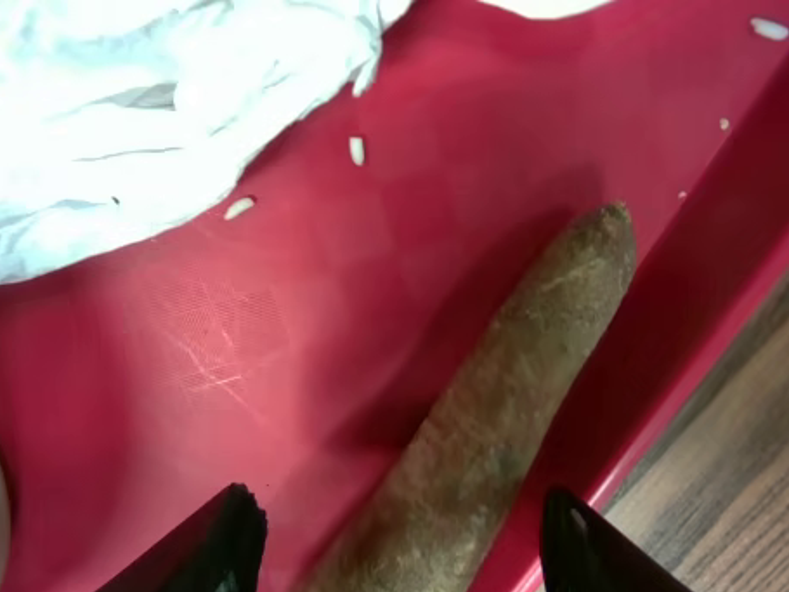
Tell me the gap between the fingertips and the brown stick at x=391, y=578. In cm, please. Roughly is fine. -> roughly 1 centimetre
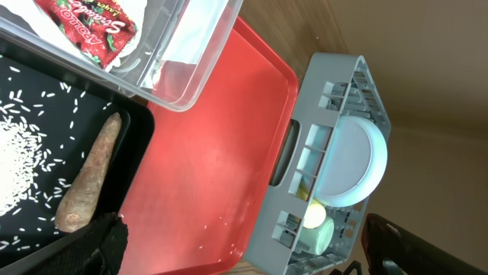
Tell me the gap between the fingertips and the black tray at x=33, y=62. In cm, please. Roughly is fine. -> roughly 23 centimetres
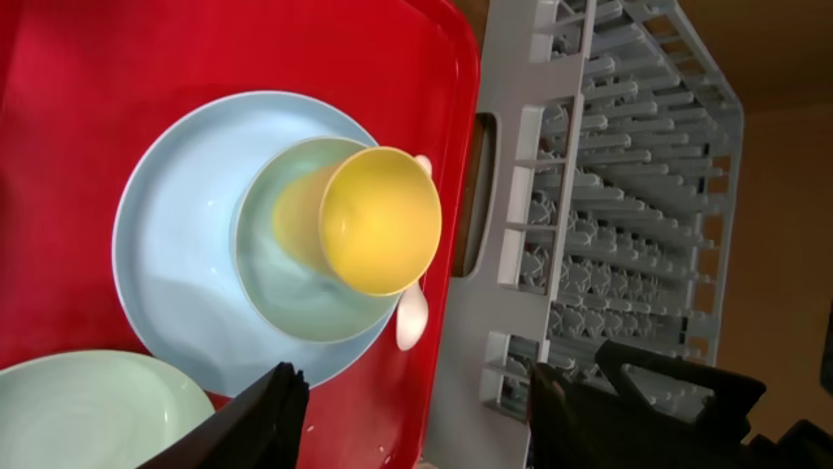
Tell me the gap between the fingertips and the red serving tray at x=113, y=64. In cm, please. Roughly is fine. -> roughly 22 centimetres
